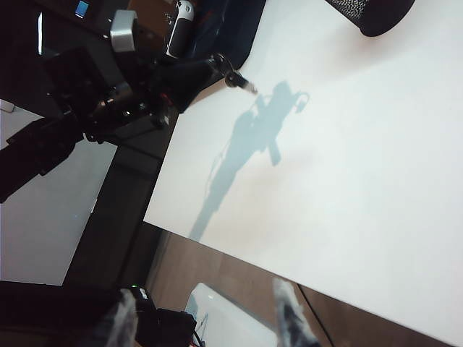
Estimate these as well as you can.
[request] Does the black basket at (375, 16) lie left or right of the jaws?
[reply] My answer: right.
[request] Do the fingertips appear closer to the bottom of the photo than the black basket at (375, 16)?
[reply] Yes.
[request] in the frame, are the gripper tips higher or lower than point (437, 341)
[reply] The gripper tips are higher in the frame.
